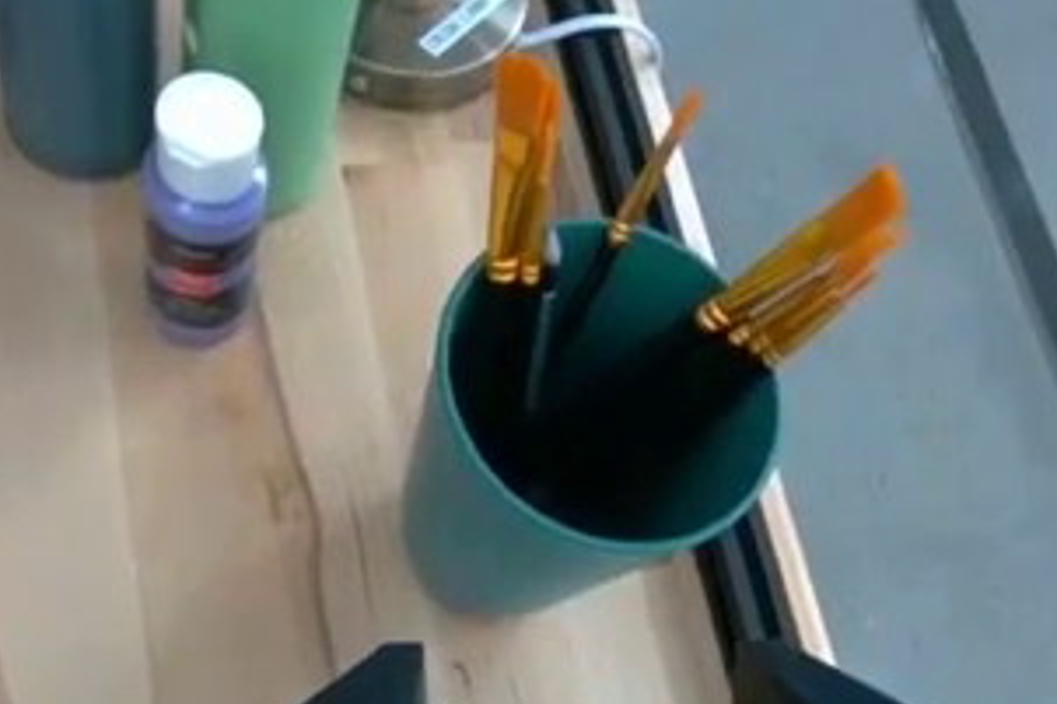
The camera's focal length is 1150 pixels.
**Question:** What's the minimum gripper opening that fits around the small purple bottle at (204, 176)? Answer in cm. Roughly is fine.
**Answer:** 3 centimeters or so.

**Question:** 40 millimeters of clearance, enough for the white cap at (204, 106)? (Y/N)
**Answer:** Y.

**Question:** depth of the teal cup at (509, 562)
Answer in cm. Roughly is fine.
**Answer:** Somewhere near 29 centimeters.

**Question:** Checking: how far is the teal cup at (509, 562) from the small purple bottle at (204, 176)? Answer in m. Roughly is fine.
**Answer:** It's about 0.13 meters.

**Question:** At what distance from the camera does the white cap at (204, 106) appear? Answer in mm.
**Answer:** I'd say 290 millimeters.

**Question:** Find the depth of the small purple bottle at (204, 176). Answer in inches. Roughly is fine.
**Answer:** 12 inches from the camera.

